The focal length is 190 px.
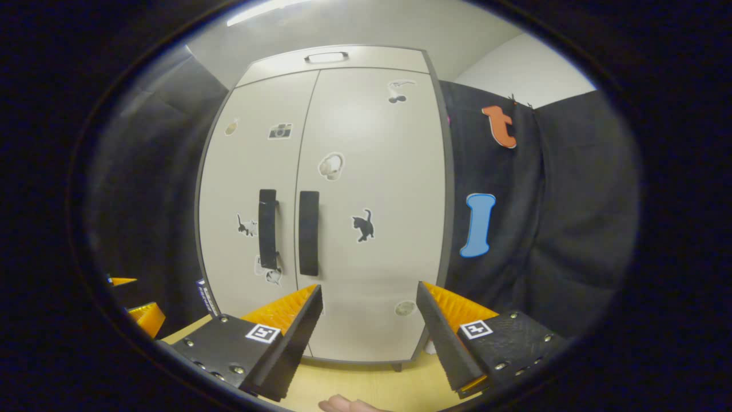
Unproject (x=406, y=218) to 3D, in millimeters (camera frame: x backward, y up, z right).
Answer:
(-301, -16, 65)

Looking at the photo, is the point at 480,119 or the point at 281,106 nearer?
the point at 281,106

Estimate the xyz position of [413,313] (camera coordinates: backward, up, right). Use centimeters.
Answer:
(-30.8, -23.6, 9.2)

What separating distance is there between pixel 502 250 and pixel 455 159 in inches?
20.29

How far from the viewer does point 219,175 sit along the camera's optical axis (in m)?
0.30

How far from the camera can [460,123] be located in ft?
2.15

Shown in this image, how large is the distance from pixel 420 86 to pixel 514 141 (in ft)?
2.22

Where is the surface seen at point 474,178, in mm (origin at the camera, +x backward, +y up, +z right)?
(-658, 148, 440)

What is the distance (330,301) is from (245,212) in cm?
25.9

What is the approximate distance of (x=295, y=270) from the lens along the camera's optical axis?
311 mm

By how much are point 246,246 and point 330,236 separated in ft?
0.60

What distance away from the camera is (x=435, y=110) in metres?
0.30

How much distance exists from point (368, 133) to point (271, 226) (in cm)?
24.4

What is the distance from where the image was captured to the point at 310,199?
0.874ft

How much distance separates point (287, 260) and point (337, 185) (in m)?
0.18

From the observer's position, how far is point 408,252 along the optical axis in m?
0.30

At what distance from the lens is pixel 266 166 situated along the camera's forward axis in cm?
30.1

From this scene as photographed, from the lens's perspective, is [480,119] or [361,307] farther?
[480,119]

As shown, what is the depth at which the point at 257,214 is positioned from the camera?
0.993 ft

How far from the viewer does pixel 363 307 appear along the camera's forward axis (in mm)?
310

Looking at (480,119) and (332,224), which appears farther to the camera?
(480,119)
